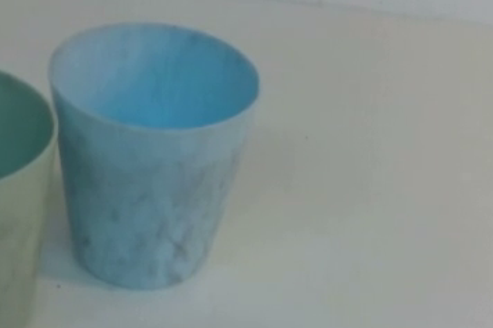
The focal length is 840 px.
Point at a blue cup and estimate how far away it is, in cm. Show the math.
Position in the image: (155, 98)
Edges: (154, 24), (154, 287)
Size in the image = 287 − 24 = 263 px
True size ≈ 10.7 cm
Distance from the camera = focal length × true size / size in the image = 840 × 10.7 / 263 = 34.2 cm
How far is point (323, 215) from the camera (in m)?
0.407
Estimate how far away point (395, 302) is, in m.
0.367
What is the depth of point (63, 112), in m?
0.296
